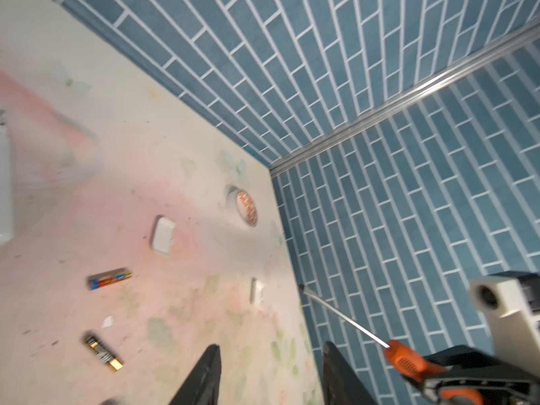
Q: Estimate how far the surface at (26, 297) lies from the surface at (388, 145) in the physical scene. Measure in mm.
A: 819 mm
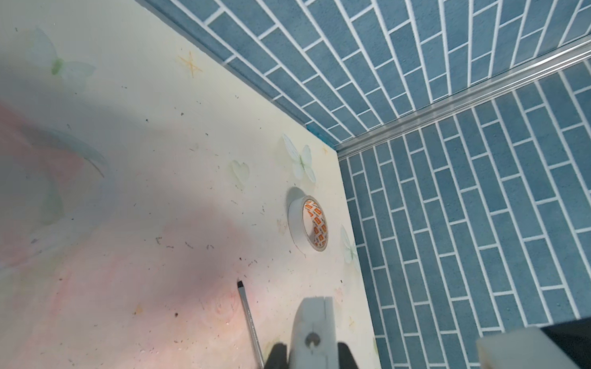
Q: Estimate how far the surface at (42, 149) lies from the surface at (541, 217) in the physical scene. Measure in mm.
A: 757 mm
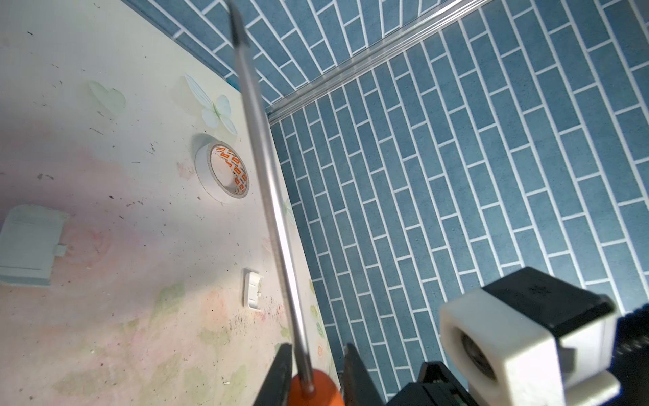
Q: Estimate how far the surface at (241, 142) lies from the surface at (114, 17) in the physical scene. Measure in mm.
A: 227 mm
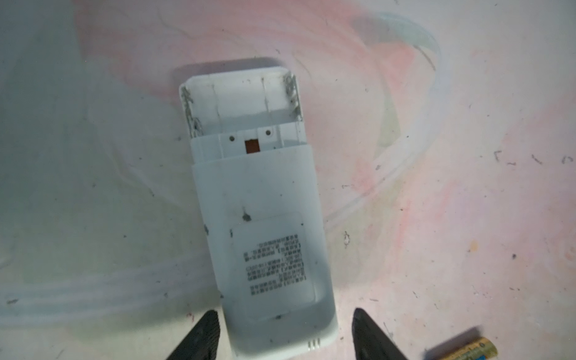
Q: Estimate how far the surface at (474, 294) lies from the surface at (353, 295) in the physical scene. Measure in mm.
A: 84 mm
